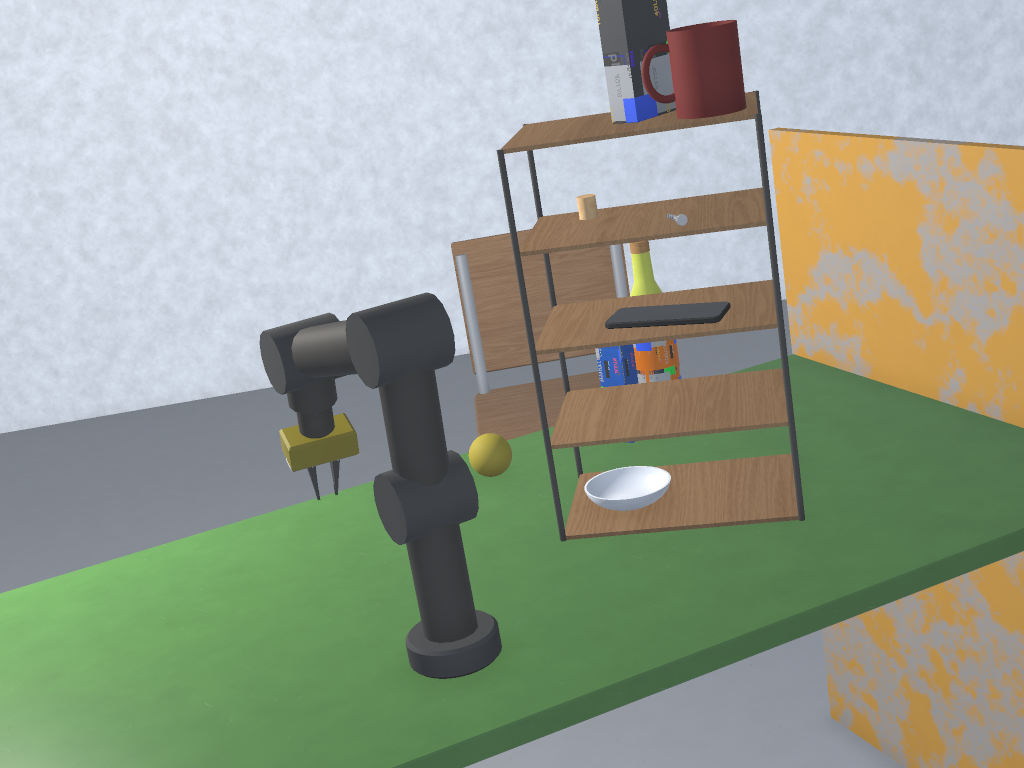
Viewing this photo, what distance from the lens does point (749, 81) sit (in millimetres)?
5443

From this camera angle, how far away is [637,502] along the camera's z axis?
1898mm

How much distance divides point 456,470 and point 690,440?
0.714m

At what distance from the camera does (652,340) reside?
178.1cm

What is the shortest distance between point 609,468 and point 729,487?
0.224 m

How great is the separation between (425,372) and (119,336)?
435.3 cm

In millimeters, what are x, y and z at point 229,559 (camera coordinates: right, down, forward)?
(-404, 251, 2012)

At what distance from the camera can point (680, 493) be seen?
6.436ft

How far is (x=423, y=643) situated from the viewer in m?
1.587

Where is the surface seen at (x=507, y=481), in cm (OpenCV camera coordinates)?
(-0.7, 14.8, 213.1)

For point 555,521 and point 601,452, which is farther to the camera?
point 601,452

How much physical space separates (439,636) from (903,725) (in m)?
1.253

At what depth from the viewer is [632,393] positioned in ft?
6.560

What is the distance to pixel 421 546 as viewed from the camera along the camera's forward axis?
5.077 feet

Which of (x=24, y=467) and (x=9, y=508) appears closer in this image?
(x=9, y=508)

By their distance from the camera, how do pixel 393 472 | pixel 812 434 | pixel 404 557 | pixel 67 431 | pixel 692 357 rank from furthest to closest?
1. pixel 67 431
2. pixel 692 357
3. pixel 812 434
4. pixel 404 557
5. pixel 393 472

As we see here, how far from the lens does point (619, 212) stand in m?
1.918
